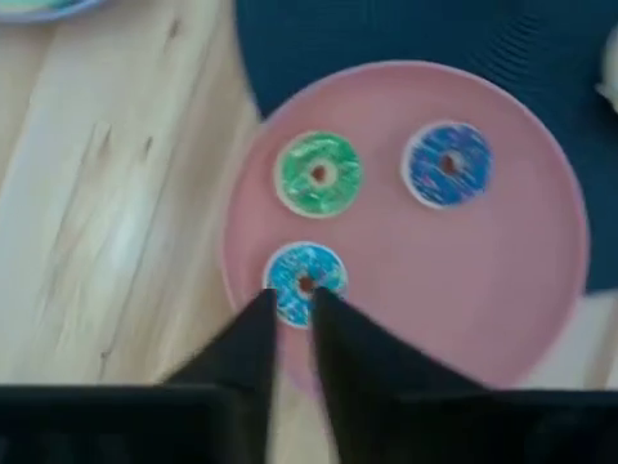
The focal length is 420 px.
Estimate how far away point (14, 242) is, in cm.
25.9
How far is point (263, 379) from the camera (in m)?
0.06
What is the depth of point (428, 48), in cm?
26.0
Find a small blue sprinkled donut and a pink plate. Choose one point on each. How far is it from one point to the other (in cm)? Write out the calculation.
Small blue sprinkled donut: pixel (446, 156), depth ≈ 23.4 cm
Pink plate: pixel (466, 275), depth ≈ 24.7 cm
Difference in the image plane ≈ 7.0 cm
Depth difference = 24.7 − 23.4 = 1.3 cm
Total distance = √(difference in the image plane² + depth difference²) = √(7.0² + 1.3²) = 7.1 cm
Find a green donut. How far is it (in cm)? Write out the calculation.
Pixel: (317, 172)
Opposite edges: (274, 174), (362, 174)
Apparent size = 362 − 274 = 88 px
Physical size ≈ 4.9 cm
Distance = focal length × physical size / apparent size = 420 × 4.9 / 88 = 23.4 cm
